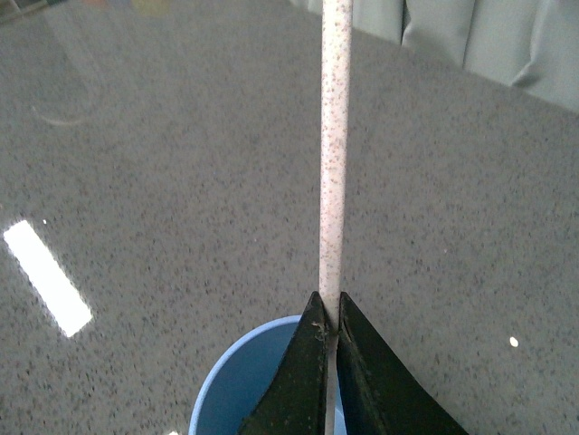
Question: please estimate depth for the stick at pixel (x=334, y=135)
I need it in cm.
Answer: About 7.8 cm.

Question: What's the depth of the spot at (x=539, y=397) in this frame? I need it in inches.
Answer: About 8.3 in.

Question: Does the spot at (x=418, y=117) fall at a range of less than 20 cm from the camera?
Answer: No.

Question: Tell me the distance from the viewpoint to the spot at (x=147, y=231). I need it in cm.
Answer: About 30.6 cm.

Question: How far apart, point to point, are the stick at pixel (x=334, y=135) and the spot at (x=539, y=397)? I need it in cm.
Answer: About 22.8 cm.

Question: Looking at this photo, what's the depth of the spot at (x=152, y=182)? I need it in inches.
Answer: About 13.4 in.

